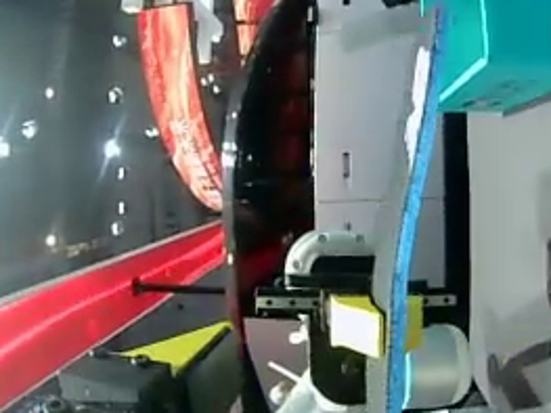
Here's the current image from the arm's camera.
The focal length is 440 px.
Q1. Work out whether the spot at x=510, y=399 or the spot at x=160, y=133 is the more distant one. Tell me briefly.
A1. The spot at x=160, y=133, I'd say.

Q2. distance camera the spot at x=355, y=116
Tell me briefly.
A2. Depth: 267 centimeters.

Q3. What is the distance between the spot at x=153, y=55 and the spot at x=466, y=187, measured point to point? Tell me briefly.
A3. Best guess: 524 centimeters.

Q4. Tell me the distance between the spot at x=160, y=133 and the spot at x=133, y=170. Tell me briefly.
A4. Around 79 centimeters, point to point.

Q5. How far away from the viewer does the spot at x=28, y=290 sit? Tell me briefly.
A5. Depth: 490 centimeters.

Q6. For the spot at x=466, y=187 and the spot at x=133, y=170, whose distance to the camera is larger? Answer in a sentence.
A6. I'd go with the spot at x=133, y=170.

